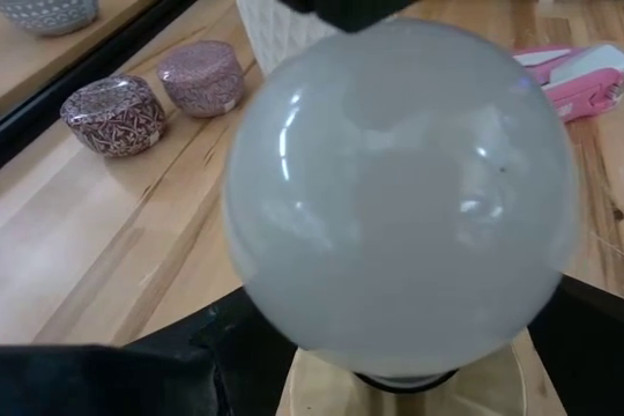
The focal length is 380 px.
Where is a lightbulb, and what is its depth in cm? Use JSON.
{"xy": [398, 198], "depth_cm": 6.0}
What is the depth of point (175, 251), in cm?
22.4
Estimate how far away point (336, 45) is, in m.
0.067
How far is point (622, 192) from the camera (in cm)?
22.4
